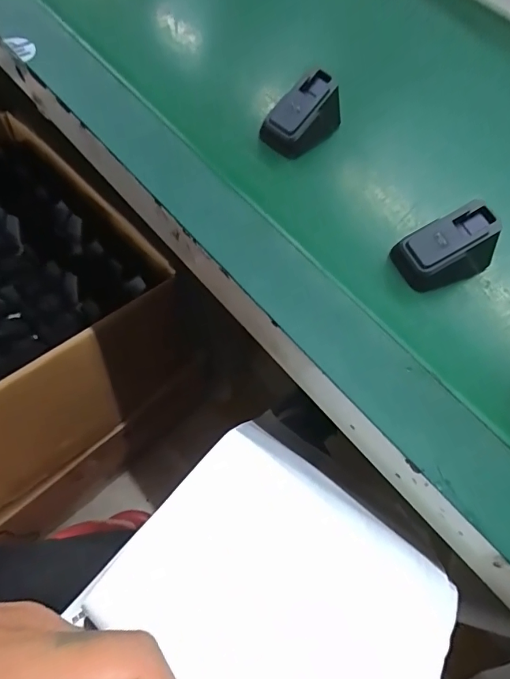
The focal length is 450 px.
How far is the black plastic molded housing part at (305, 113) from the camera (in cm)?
37.0
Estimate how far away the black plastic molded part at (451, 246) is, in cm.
32.1
